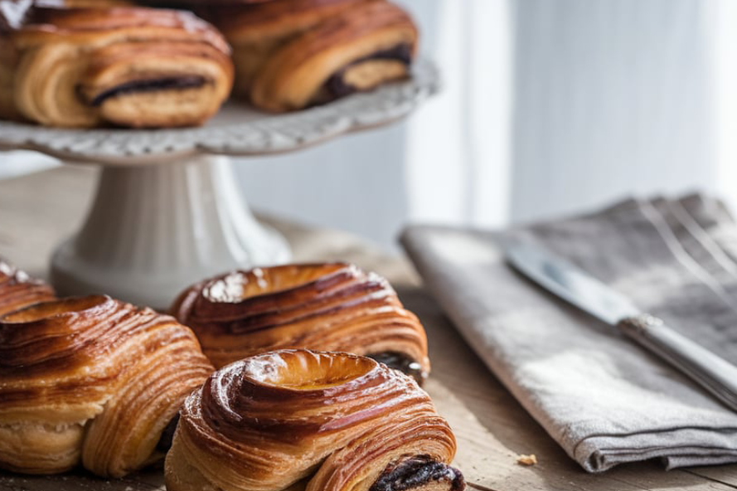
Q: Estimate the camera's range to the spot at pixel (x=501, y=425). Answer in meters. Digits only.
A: 0.723
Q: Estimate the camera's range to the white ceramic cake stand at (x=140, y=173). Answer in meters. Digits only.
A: 0.836
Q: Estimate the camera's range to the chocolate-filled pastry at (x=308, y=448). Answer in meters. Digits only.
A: 0.629
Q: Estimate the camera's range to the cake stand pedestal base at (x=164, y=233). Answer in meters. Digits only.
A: 0.831
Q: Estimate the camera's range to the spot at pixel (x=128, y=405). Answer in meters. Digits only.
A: 0.671
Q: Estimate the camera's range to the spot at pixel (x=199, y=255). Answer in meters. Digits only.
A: 0.833
